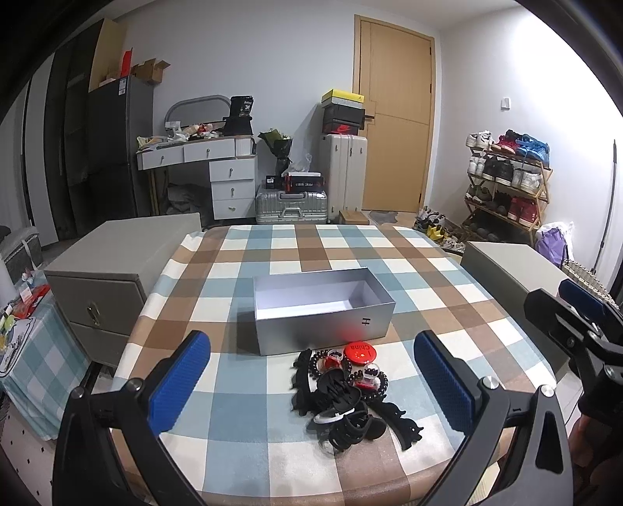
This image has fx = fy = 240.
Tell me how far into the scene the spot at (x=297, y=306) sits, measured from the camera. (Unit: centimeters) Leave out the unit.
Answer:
38.1
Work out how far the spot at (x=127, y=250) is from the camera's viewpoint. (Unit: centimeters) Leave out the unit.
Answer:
43.4
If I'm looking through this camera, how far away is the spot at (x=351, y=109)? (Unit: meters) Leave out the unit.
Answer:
1.517
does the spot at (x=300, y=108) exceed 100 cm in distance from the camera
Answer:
yes
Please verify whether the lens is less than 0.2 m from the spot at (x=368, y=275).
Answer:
no
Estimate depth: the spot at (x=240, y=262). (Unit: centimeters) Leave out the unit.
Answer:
50.1
